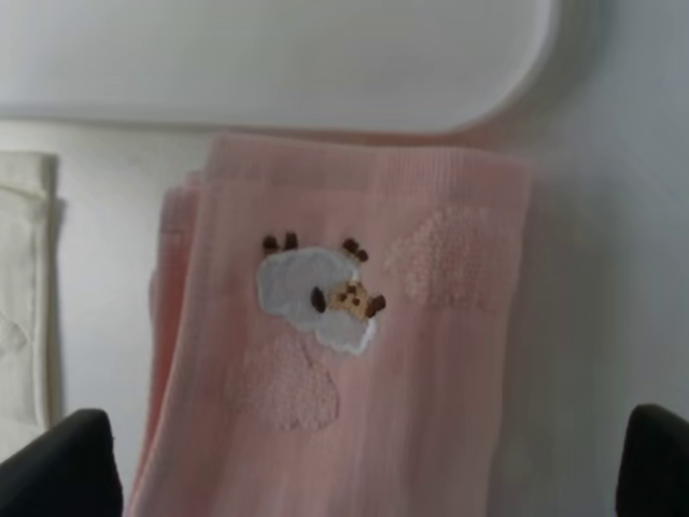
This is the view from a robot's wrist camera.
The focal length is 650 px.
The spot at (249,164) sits 185mm from the camera.
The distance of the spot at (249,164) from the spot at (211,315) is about 44mm.
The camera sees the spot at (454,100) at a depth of 212mm.
